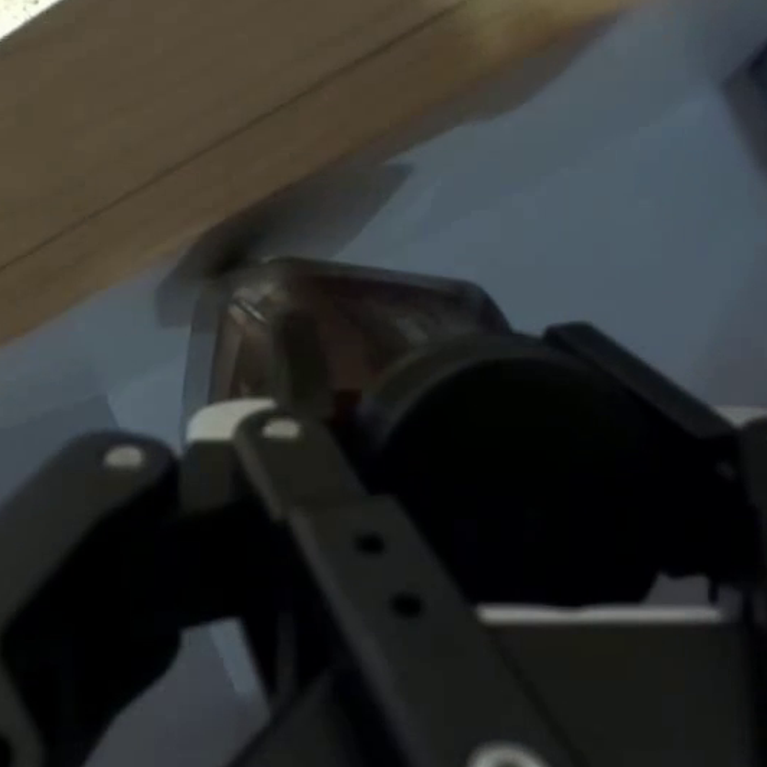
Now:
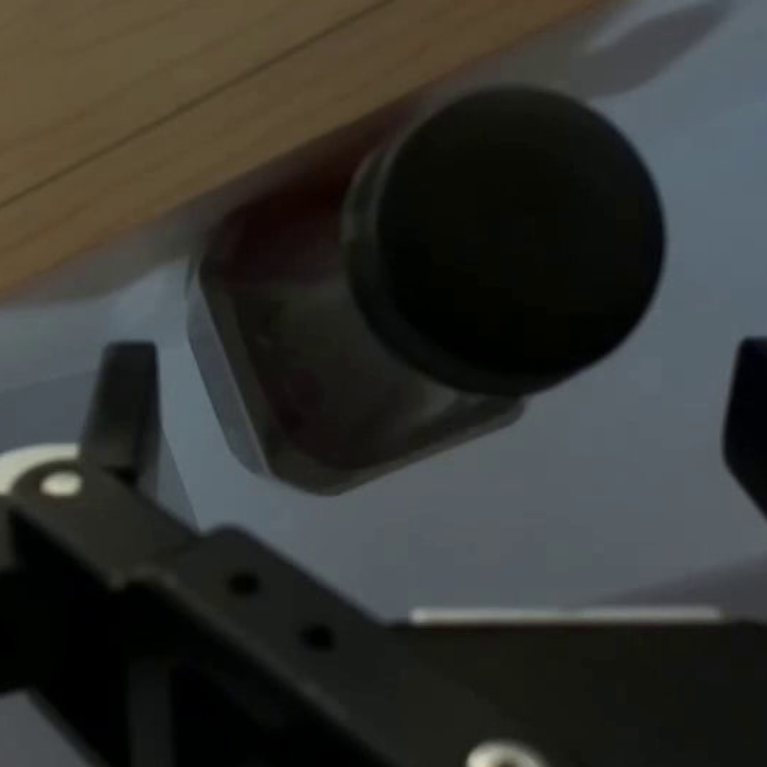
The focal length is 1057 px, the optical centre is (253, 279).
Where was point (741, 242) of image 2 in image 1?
[637, 253]
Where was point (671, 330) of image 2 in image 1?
hidden
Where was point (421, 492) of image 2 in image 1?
hidden
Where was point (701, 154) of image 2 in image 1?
[596, 178]
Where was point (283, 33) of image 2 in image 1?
[236, 111]
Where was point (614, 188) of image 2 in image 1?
moved
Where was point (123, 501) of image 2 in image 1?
on the gripper
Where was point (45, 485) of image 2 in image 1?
on the gripper
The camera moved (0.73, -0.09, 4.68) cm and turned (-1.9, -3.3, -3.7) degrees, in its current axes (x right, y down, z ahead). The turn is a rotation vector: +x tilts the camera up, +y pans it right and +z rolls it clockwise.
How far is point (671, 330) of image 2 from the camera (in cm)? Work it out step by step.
Match in image 1: hidden, so can't triangulate
Estimated depth ≈ 42.8 cm
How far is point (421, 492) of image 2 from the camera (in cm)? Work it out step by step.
Match in image 1: hidden, so can't triangulate
Estimated depth ≈ 47.1 cm
